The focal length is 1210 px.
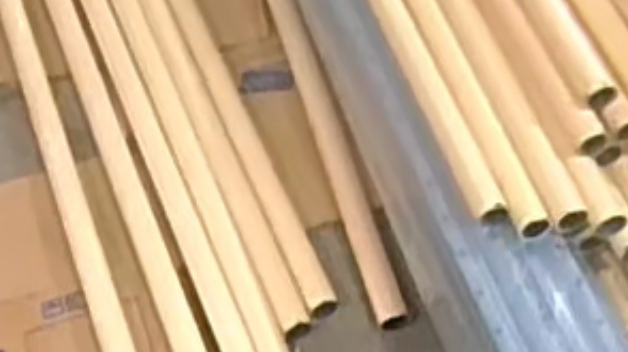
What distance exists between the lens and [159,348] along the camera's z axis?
103.1 centimetres

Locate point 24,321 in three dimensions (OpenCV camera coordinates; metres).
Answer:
(-0.256, 0.129, 1.075)

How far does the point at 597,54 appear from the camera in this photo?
3.085 ft

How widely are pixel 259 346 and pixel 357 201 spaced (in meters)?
0.171

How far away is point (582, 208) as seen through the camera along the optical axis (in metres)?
0.913

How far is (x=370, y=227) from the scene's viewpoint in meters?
1.096

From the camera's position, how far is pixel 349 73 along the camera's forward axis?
42.53 inches

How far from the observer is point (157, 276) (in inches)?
42.75

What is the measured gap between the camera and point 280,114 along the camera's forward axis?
119.0cm

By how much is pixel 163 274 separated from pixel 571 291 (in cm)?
37.6

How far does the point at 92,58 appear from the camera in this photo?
1.248 meters

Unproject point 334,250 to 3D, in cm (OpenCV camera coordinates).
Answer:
(1.8, 6.7, 109.1)

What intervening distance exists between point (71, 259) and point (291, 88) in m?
0.276

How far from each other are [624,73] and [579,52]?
0.149ft

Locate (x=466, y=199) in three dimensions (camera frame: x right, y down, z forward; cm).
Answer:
(11.8, 1.8, 93.1)

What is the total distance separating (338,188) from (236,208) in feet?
0.318

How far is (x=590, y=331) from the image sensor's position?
0.875m

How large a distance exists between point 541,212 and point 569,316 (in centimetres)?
8.1
